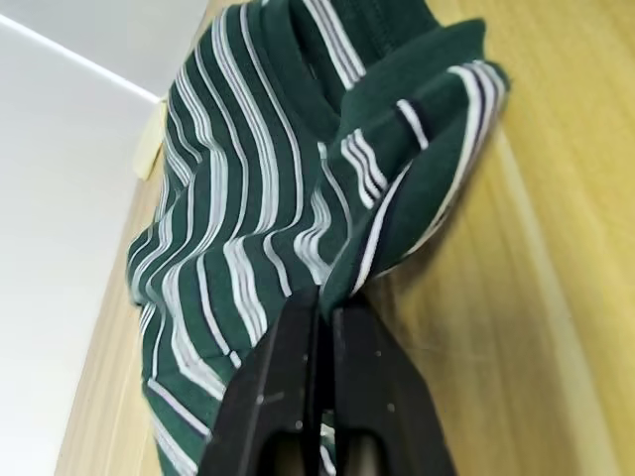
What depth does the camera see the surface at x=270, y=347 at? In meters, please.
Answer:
0.065 meters
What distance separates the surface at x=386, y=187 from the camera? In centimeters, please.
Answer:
9.3 centimeters
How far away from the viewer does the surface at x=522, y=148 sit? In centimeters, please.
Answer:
9.6 centimeters
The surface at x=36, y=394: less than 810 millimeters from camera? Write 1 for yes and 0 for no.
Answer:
1
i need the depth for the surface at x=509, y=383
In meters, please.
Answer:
0.084 meters
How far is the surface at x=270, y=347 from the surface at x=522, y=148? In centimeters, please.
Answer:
9.8 centimeters
